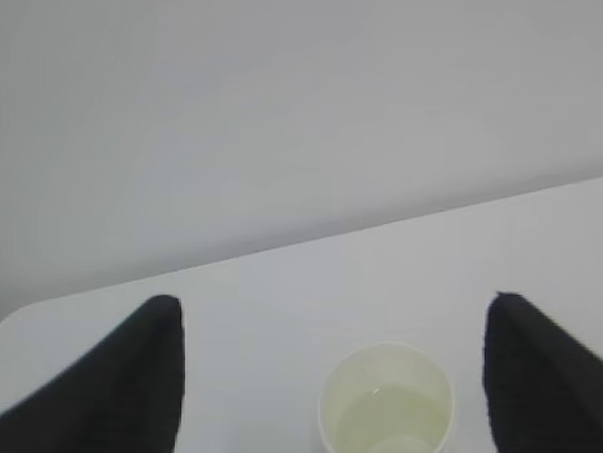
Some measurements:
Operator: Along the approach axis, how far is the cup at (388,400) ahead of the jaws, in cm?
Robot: 17.6
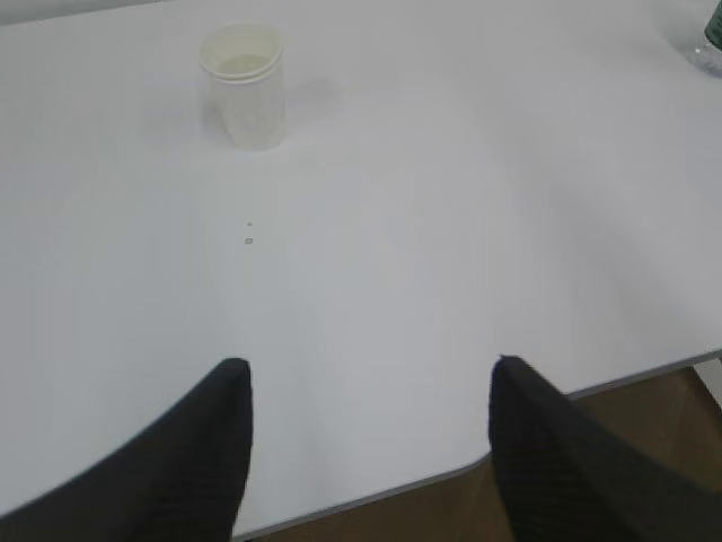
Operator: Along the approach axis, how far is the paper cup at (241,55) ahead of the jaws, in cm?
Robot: 42.1
